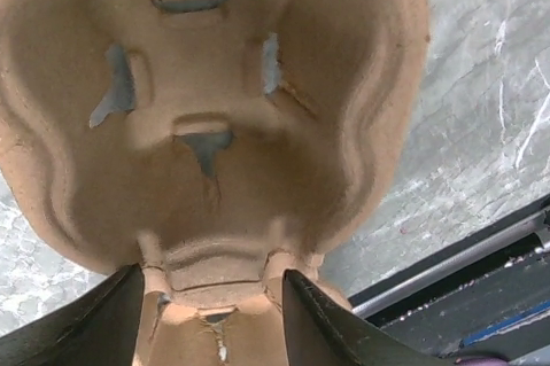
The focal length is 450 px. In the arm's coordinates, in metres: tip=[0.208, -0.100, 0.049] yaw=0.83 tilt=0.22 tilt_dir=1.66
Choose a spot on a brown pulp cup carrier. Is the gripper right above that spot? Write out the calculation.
Brown pulp cup carrier: pixel (193, 107)
Spot straight below the gripper: (211, 275)
Offset right in the image ≈ -0.001 m
Offset up in the image ≈ 0.041 m
Image right, in the arm's axes = (cos(yaw), sin(yaw)) = (cos(0.83), sin(0.83)) = (0.675, 0.738)
Image up, in the arm's axes = (-sin(yaw), cos(yaw)) = (-0.738, 0.675)
Move = offset right × image right + offset up × image up = -0.001 × (0.675, 0.738) + 0.041 × (-0.738, 0.675) = (-0.031, 0.027) m
Goal = tip + move = (0.208, -0.100) + (-0.031, 0.027) = (0.177, -0.073) m
Distance to move = √((-0.031)² + 0.027²) = 0.041 m
Lined up (within 0.02 m)? 0.041 ≥ 0.02, so no
